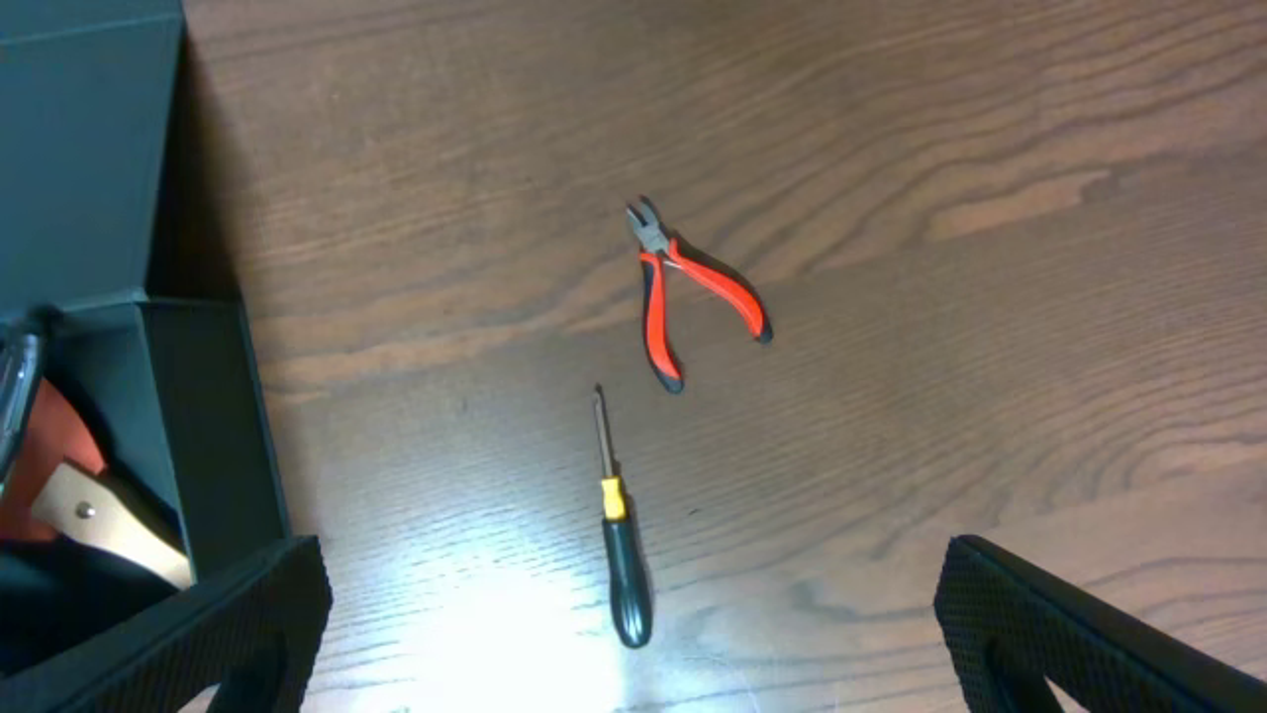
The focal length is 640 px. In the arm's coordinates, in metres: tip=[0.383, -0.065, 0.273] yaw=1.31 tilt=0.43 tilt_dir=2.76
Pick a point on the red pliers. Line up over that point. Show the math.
Red pliers: pixel (666, 250)
Spot straight below the gripper: (603, 413)
Gap right in the picture ≈ 0.035 m
Gap up in the picture ≈ 0.094 m
Picture right, in the arm's axes = (cos(yaw), sin(yaw)) = (cos(1.31), sin(1.31)) = (0.258, 0.966)
Picture up, in the arm's axes = (-sin(yaw), cos(yaw)) = (-0.966, 0.258)
Move = gap right × picture right + gap up × picture up = 0.035 × (0.258, 0.966) + 0.094 × (-0.966, 0.258) = (-0.082, 0.058) m
Goal = tip + move = (0.383, -0.065) + (-0.082, 0.058) = (0.301, -0.007) m
Length of the move = √((-0.082)² + 0.058²) = 0.100 m
Already lined up (within 0.02 m)? 0.100 ≥ 0.02, so no
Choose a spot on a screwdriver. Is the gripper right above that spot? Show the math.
Screwdriver: pixel (626, 567)
Spot straight below the gripper: (603, 413)
Gap right in the picture ≈ 0.013 m
Gap up in the picture ≈ -0.088 m
Picture right, in the arm's axes = (cos(yaw), sin(yaw)) = (cos(1.31), sin(1.31)) = (0.258, 0.966)
Picture up, in the arm's axes = (-sin(yaw), cos(yaw)) = (-0.966, 0.258)
Move = gap right × picture right + gap up × picture up = 0.013 × (0.258, 0.966) + (-0.088) × (-0.966, 0.258) = (0.088, -0.010) m
Goal = tip + move = (0.383, -0.065) + (0.088, -0.010) = (0.471, -0.075) m
Length of the move = √(0.088² + (-0.010)²) = 0.089 m
Lined up (within 0.02 m)? 0.089 ≥ 0.02, so no
